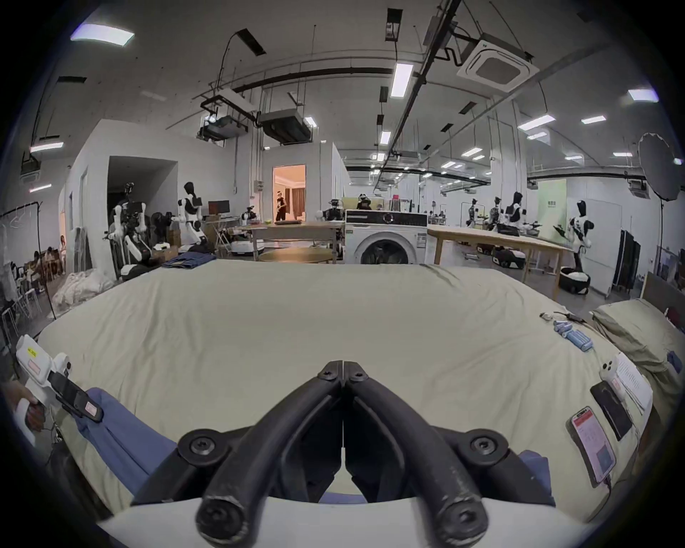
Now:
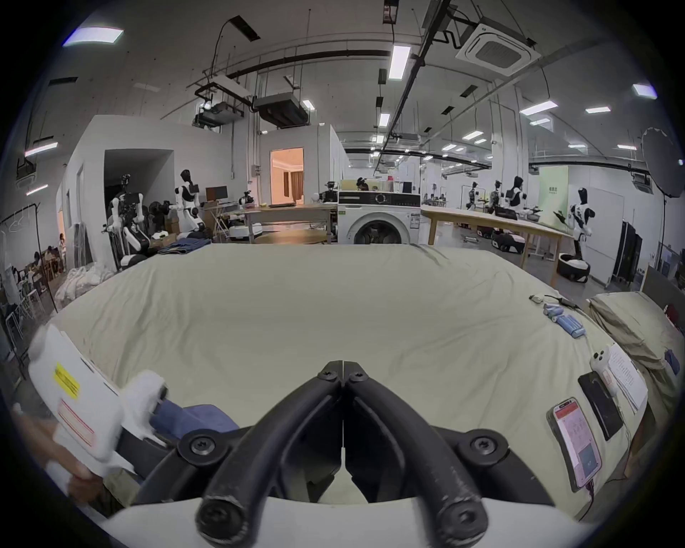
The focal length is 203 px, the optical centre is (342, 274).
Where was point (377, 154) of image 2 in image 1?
[377, 172]
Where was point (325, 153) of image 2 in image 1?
[327, 171]
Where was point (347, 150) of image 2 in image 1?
[348, 167]
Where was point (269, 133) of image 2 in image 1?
[271, 150]
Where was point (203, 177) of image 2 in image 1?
[206, 190]
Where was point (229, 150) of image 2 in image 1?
[232, 164]
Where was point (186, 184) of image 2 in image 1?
[189, 197]
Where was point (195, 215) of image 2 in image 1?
[197, 228]
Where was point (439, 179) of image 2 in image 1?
[438, 196]
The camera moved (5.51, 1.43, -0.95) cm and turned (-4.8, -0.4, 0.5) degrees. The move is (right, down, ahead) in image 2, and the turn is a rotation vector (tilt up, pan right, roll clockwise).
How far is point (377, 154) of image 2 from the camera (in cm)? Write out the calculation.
Match in image 1: (377, 172)
Lens distortion: too large to triangulate
Depth ≈ 711.9 cm
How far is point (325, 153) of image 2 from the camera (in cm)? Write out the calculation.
Match in image 1: (327, 171)
Lens distortion: too large to triangulate
Depth ≈ 549.8 cm
